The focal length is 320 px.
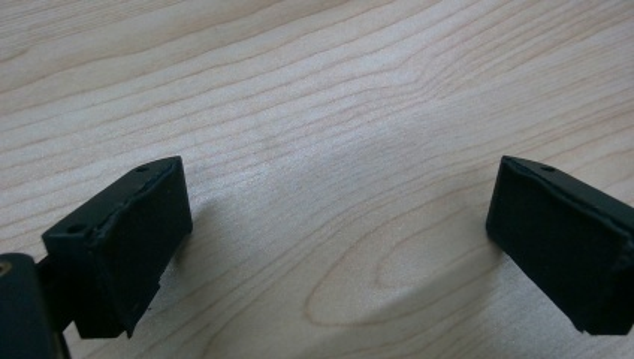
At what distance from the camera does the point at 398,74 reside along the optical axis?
0.386 feet

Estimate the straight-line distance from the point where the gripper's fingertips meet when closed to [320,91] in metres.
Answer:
0.04

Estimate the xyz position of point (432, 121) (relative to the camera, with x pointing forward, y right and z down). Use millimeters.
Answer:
(110, 40, -19)

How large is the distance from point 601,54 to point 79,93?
0.19m

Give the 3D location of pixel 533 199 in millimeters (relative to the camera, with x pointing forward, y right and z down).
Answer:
(68, 46, 4)

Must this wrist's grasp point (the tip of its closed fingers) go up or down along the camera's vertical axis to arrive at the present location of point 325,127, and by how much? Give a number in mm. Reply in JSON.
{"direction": "up", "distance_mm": 24}

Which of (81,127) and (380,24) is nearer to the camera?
(81,127)

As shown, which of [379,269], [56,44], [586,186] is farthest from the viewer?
[56,44]

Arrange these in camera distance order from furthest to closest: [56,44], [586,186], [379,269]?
[56,44]
[379,269]
[586,186]

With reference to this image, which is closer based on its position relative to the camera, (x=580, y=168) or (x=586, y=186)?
(x=586, y=186)

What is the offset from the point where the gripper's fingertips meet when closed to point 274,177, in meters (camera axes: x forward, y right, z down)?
(-0.011, -0.024, -0.007)

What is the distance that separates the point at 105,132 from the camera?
106 millimetres

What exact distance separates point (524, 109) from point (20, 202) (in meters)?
0.17

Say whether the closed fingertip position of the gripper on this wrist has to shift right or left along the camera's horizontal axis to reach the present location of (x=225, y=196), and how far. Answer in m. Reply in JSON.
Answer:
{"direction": "left", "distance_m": 0.038}

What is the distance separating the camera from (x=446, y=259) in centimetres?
9.2

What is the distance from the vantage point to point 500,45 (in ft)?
0.41

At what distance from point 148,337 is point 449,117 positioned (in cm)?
11.2

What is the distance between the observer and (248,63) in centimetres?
11.8

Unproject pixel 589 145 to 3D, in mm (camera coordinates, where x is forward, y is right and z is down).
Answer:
(107, 92, -11)

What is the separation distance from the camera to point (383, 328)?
0.278 ft

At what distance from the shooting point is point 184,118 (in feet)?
0.36

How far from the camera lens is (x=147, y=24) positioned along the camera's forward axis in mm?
125

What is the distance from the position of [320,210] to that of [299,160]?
1.8cm

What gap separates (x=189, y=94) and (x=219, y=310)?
7.2 centimetres

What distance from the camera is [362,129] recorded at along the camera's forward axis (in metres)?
0.11

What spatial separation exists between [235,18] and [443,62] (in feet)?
0.27
